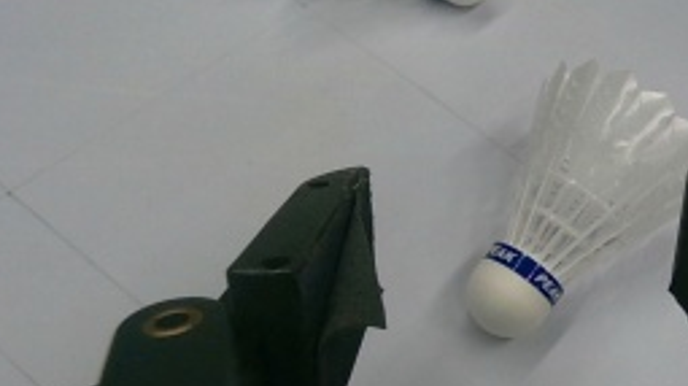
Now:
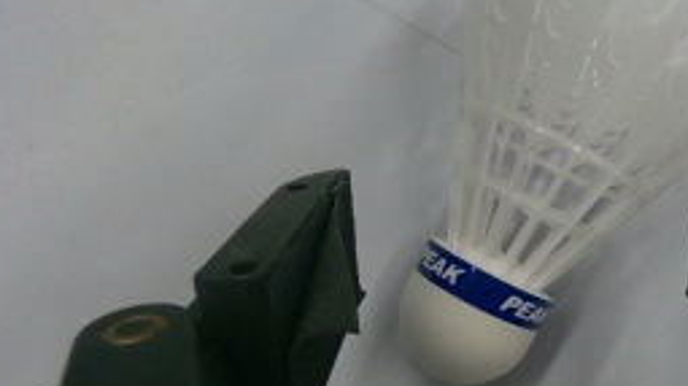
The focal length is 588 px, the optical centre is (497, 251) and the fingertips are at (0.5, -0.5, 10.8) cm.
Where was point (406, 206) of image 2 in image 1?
[473, 238]
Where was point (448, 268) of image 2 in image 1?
[507, 253]
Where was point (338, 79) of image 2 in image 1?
[440, 159]
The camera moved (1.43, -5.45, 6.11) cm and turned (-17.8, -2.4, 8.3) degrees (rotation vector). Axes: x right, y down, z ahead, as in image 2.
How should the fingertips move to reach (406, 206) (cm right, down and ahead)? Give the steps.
In image 1: (473, 238)
Lens distortion: small
Without the rotation = (473, 238) rotated by (17.8, 2.4, -8.3) degrees = (482, 51)
Disparity in y = 51 - 206 = -155 px
Pixels from centre = 51 - 251 = -200 px
Depth = (focal length * move down - pixels from centre * move ahead) / disparity = (588 * (-5.45) - (-200) * 6.11) / (-155) = (-3204.6 - (-1222)) / (-155) = -1982.6 / (-155) = 12.8 cm
Right of the camera = (x - centre x) * depth / focal length = (406 - 497) * 12.8 / 588 = -2.0 cm
Down from the camera = (y - centre y) * depth / focal length = (206 - 251) * 12.8 / 588 = -1.0 cm
From the fingertips = (right, down, depth) - fingertips = (-2.0, -1.0, 12.8) - (0.5, -0.5, 10.8) = (-2.5, -0.5, 2.0) cm
If I closed now, would that point be between the fingertips? no
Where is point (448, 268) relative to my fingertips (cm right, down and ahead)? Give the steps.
In image 1: (507, 253)
Lens distortion: small
Without the rotation = (507, 253) rotated by (17.8, 2.4, -8.3) degrees = (519, 61)
Disparity in y = 61 - 268 = -207 px
Pixels from centre = 61 - 251 = -190 px
Depth = (focal length * move down - pixels from centre * move ahead) / disparity = (588 * (-5.45) - (-190) * 6.11) / (-207) = (-3204.6 - (-1160.9)) / (-207) = -2043.7 / (-207) = 9.9 cm
Right of the camera = (x - centre x) * depth / focal length = (448 - 497) * 9.9 / 588 = -0.8 cm
Down from the camera = (y - centre y) * depth / focal length = (268 - 251) * 9.9 / 588 = 0.3 cm
From the fingertips = (right, down, depth) - fingertips = (-0.8, 0.3, 9.9) - (0.5, -0.5, 10.8) = (-1.3, 0.8, -0.9) cm
If I closed now, would that point be between the fingertips? yes
